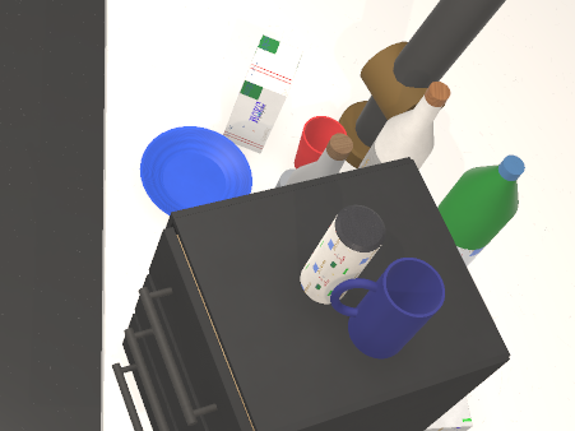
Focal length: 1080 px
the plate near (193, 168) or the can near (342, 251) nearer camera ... The can
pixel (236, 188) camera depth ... 1.62 m
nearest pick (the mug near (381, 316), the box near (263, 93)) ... The mug
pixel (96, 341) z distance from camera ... 2.32 m
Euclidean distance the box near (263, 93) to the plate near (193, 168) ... 0.17 m
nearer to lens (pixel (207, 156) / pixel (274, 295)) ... Pixel (274, 295)
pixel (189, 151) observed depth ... 1.64 m
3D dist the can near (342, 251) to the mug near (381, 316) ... 0.08 m
